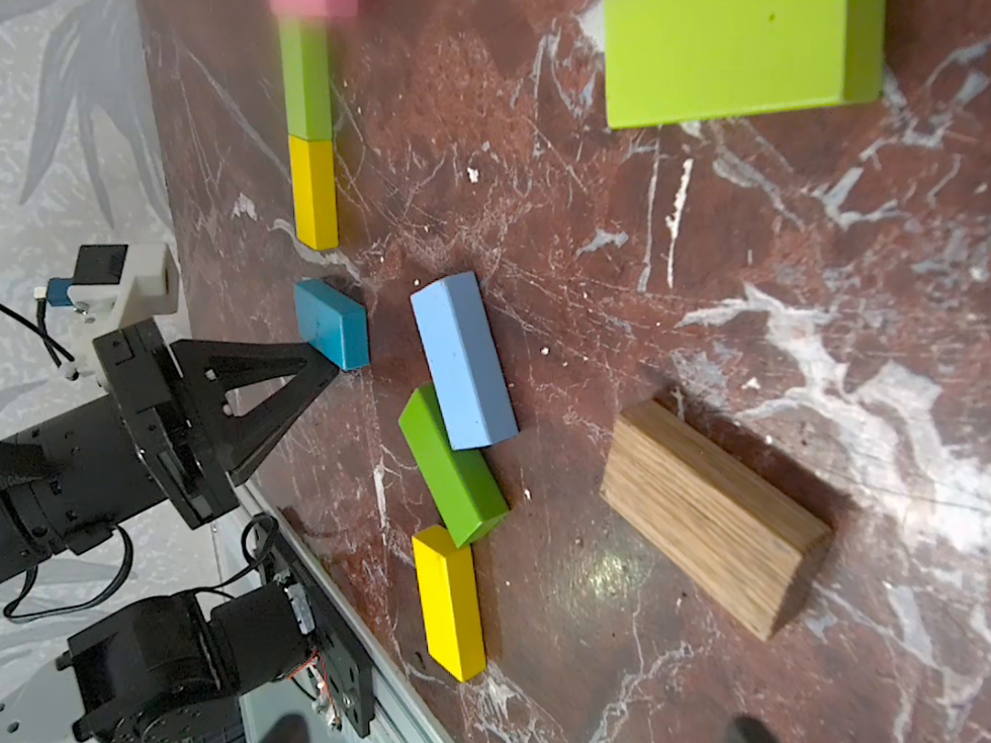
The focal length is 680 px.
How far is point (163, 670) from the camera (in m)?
0.436
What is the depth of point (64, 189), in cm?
62.4
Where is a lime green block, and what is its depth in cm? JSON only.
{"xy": [752, 32], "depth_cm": 13.7}
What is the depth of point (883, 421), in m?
0.149
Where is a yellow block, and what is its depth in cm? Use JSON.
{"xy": [443, 559], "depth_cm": 30.3}
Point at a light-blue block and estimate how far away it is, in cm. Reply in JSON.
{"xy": [449, 310], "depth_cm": 25.2}
